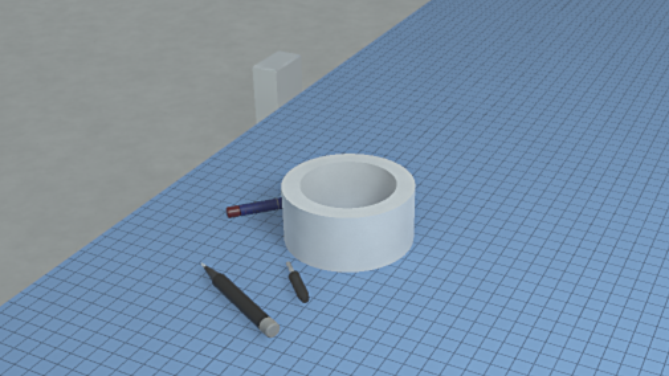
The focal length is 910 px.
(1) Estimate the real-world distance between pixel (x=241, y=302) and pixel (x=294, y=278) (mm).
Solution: 48 mm
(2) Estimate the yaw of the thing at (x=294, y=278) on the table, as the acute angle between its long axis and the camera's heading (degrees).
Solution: 16°
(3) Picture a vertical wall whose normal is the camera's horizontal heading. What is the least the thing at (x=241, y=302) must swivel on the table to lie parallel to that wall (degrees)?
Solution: 55°
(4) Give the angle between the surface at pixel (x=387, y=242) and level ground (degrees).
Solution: 90°
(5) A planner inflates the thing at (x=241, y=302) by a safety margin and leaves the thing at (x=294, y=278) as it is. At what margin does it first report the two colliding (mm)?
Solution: 30 mm
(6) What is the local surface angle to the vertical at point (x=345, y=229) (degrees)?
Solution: 0°
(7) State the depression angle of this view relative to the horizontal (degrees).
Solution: 29°
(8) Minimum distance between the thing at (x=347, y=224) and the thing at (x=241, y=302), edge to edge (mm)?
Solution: 61 mm
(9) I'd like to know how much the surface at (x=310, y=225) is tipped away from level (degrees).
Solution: 90°
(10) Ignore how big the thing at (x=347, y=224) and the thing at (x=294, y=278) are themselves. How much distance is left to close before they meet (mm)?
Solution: 11 mm
